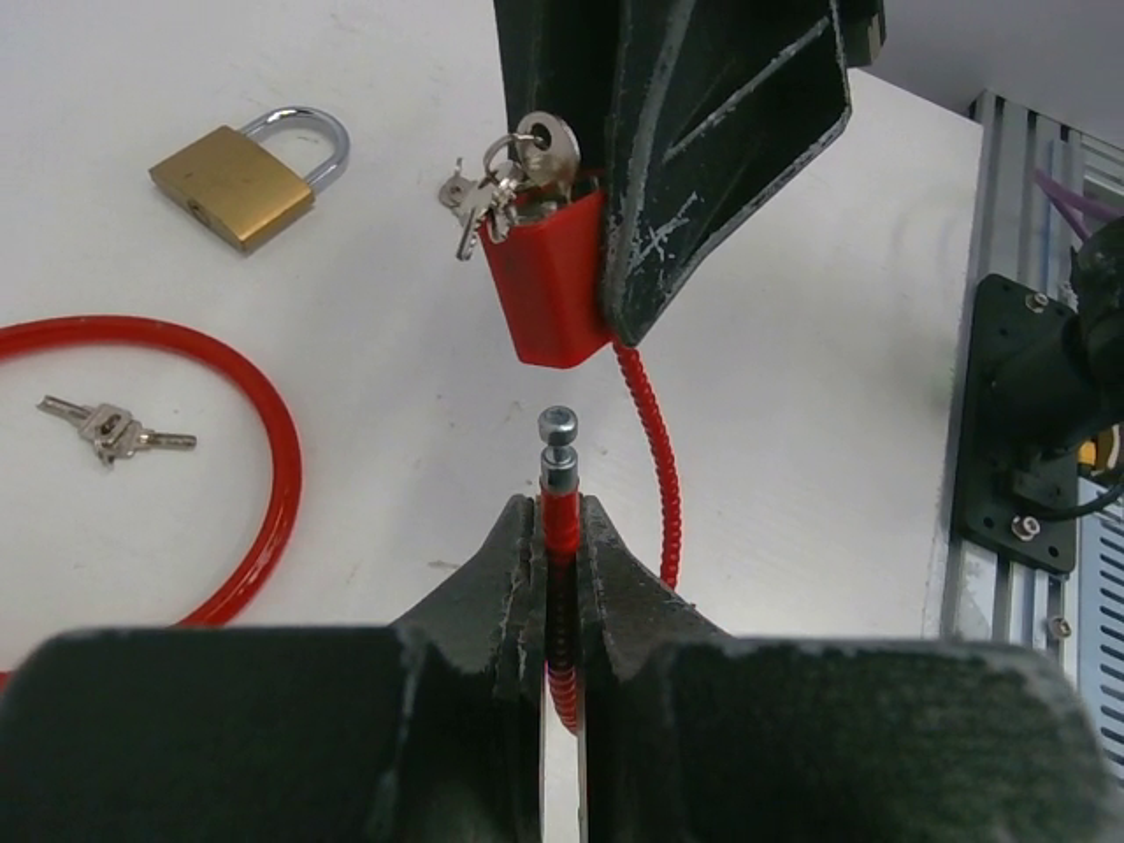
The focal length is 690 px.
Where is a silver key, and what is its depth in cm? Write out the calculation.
Location: (108, 425)
Opposite edges: (102, 463), (123, 409)
Size in the image = √((123 − 102)² + (463 − 409)²) = 58 px
Actual size ≈ 2.6 cm
Depth = focal length × actual size ÷ size in the image = 690 × 2.6 ÷ 58 = 30.9 cm
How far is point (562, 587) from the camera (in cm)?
9.7
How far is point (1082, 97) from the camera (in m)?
0.547
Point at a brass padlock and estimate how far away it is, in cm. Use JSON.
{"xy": [236, 188], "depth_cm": 35.8}
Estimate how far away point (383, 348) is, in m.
0.354
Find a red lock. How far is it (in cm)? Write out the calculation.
Location: (548, 262)
Opposite edges: (543, 220), (586, 358)
Size in the image = √((586 − 543)² + (358 − 220)²) = 145 px
Actual size ≈ 2.9 cm
Depth = focal length × actual size ÷ size in the image = 690 × 2.9 ÷ 145 = 13.8 cm
